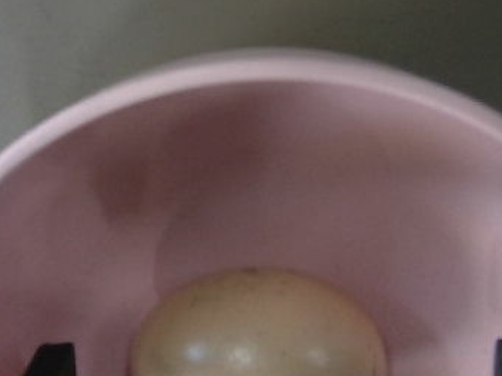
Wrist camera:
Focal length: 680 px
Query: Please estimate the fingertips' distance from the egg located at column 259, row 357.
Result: approximately 0.013 m
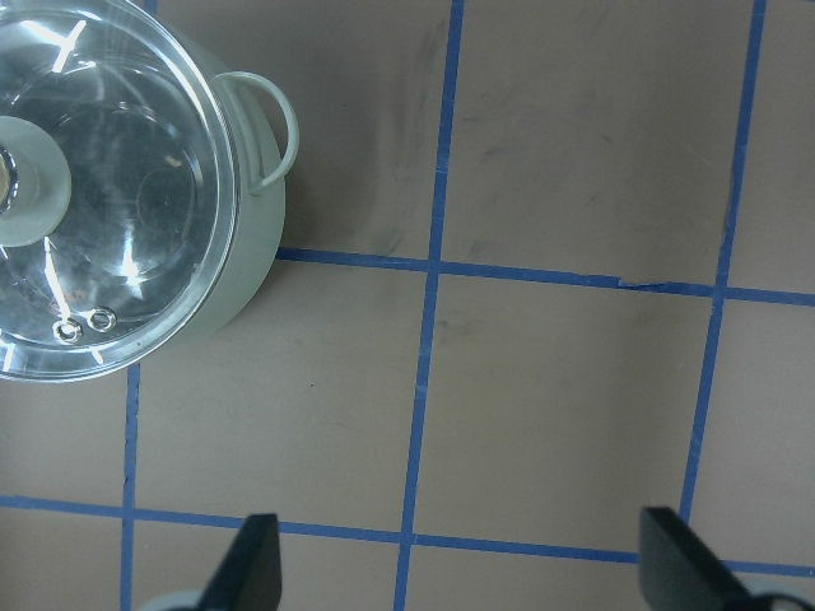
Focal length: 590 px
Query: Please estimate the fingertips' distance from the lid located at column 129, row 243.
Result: approximately 0.337 m
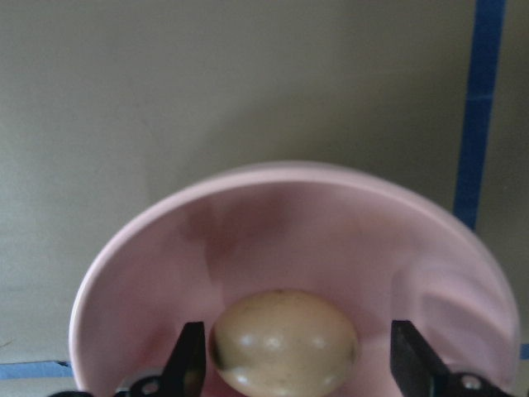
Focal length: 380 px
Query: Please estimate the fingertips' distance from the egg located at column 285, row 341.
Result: approximately 0.023 m
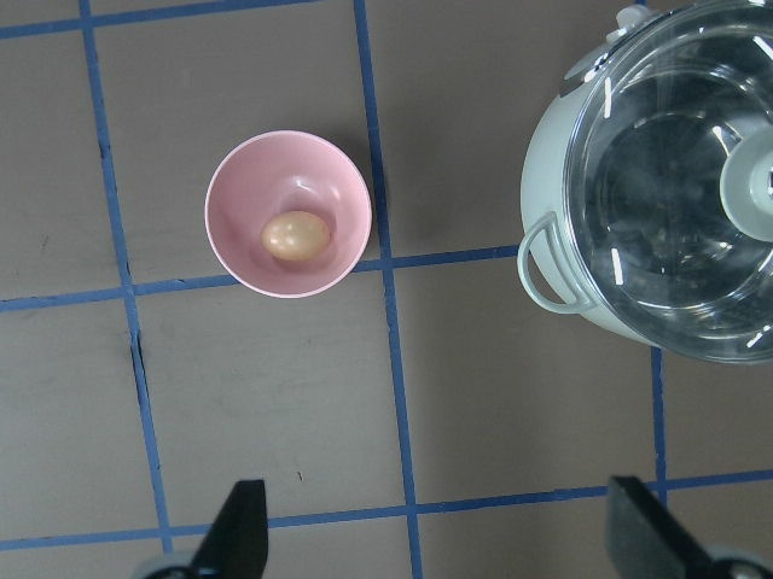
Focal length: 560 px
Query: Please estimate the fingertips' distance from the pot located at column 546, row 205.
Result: approximately 0.286 m
